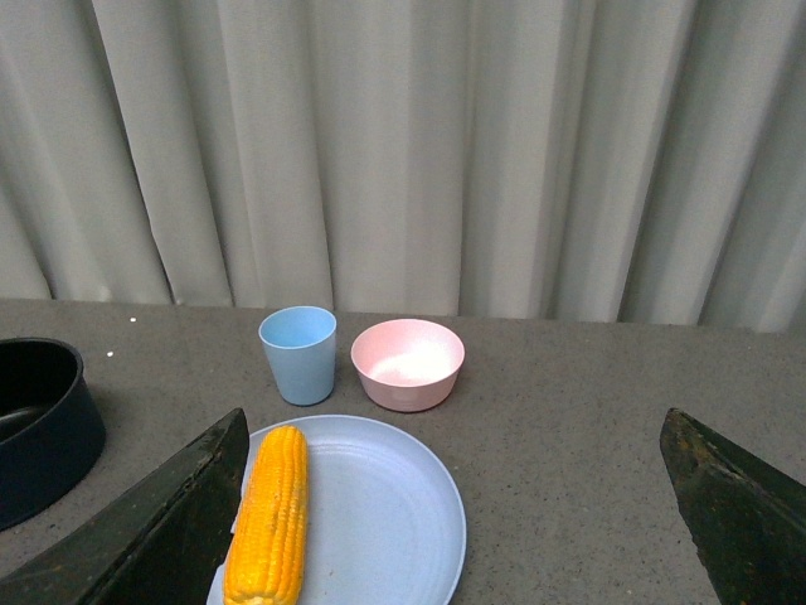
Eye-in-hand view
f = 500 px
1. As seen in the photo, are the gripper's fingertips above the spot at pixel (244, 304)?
No.
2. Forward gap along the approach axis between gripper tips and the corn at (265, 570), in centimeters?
11.4 centimeters more.
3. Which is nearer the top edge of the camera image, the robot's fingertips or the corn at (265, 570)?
The robot's fingertips are closer to the top edge than the corn at (265, 570).
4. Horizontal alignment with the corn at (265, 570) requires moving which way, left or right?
Left, that's it.
